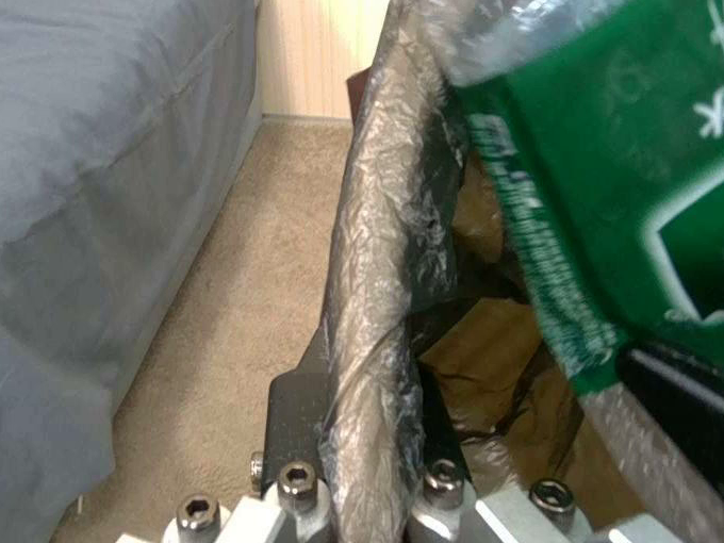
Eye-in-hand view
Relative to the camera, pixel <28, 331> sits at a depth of 32.2 centimetres.
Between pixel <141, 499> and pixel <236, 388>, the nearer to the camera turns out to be pixel <141, 499>.
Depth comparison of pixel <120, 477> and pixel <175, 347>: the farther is pixel <175, 347>.
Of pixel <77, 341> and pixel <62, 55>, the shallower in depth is pixel <77, 341>.
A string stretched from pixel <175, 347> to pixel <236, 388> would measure 10.0 centimetres.
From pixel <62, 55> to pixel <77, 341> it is 20.1 centimetres.
